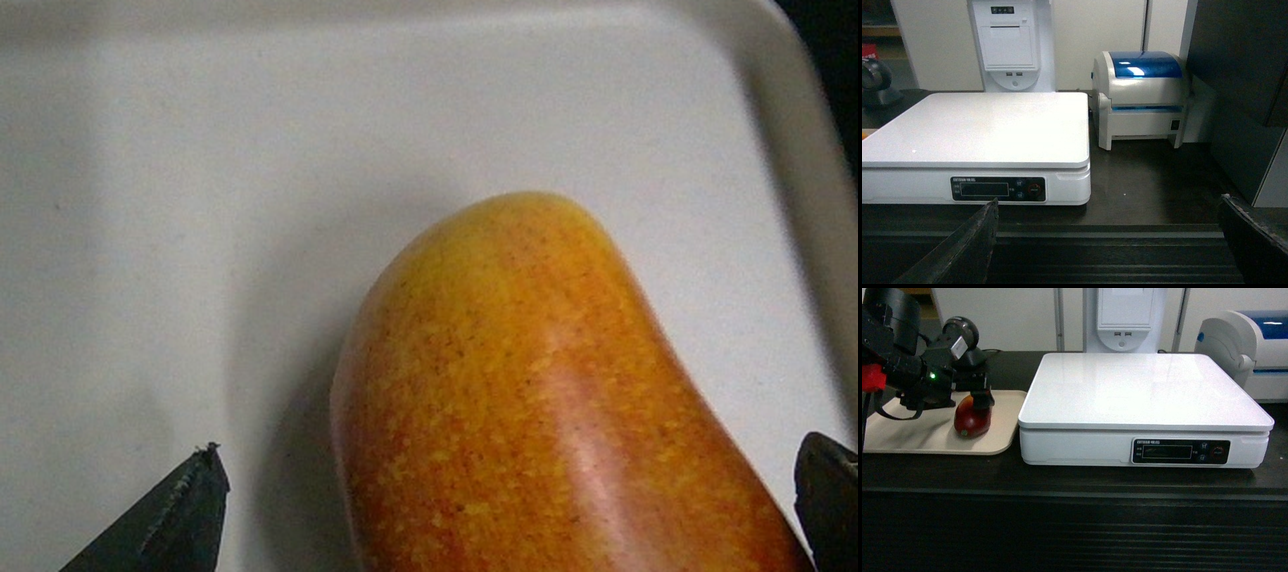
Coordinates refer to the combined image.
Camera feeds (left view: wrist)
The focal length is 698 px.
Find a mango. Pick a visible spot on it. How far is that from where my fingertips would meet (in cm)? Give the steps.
Where the fingertips would meet: pixel (505, 478), depth ≈ 10.0 cm
Mango: pixel (566, 481), depth ≈ 7.9 cm
Forward = object depth - fingertip depth = 7.9 - 10.0 = -2.1 cm
Right of the fingertips ≈ 0.5 cm
Down from the fingertips ≈ -0.4 cm
Straight-line distance = sqrt(forward^2 + right^2 + down^2) = sqrt((-2.1)^2 + 0.5^2 + (-0.4)^2) = 2.2 cm
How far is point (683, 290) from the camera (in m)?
0.144
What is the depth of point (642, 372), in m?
0.088
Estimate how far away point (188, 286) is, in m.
0.135
